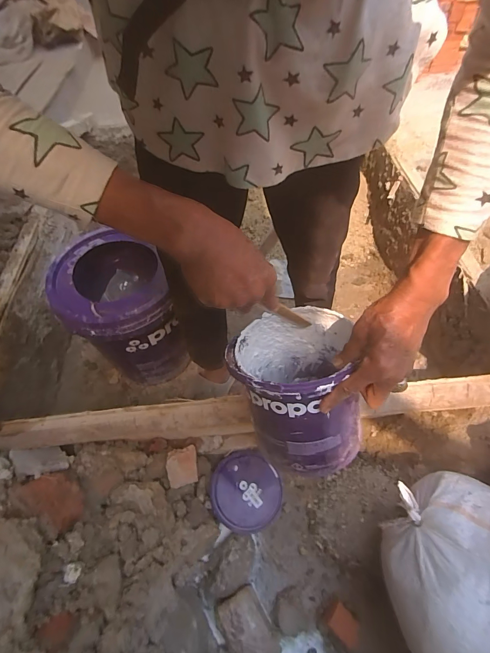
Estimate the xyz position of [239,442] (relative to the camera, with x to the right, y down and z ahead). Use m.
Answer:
(-0.013, 0.297, 0.814)

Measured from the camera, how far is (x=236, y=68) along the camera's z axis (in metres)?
0.302

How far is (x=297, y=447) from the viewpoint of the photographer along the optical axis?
1.480ft

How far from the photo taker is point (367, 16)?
0.290 m

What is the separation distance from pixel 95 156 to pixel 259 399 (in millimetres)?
320

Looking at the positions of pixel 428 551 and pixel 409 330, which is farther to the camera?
pixel 428 551

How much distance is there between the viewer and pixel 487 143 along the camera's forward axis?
0.867ft

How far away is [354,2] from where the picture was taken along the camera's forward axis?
28.4 cm

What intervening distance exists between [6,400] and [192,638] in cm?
63.4

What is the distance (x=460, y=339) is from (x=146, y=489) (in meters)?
0.822

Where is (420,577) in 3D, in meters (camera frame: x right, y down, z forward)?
(0.272, 0.390, 0.495)

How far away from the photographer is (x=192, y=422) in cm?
62.1

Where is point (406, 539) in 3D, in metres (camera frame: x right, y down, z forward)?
(0.274, 0.361, 0.539)

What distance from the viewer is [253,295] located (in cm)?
33.6

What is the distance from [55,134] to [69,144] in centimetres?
1.2

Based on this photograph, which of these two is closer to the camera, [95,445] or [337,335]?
[337,335]

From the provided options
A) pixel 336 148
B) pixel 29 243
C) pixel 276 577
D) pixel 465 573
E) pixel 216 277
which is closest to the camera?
pixel 216 277

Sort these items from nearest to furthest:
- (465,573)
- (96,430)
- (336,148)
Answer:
(336,148), (465,573), (96,430)

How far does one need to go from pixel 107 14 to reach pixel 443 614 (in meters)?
0.829

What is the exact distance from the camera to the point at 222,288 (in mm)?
323

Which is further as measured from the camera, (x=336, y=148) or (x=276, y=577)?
(x=276, y=577)

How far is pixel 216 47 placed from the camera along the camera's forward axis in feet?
0.986

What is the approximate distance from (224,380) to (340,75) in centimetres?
73.7
